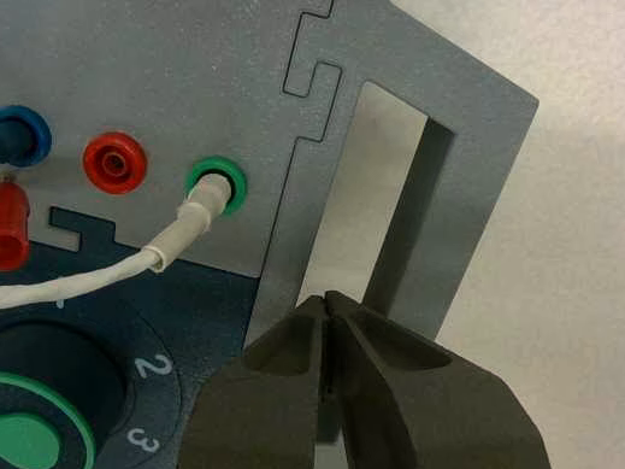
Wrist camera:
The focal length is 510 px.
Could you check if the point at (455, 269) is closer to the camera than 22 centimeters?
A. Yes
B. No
A.

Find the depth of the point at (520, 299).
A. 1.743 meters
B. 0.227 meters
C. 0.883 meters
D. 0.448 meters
B.

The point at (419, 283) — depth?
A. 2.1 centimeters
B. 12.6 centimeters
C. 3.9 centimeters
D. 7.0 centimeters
B.

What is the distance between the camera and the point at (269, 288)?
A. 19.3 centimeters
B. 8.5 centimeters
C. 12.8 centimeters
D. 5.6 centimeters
C.

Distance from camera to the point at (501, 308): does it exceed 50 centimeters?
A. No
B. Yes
A.

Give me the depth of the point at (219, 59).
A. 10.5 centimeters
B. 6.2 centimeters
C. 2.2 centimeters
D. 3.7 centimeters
A.

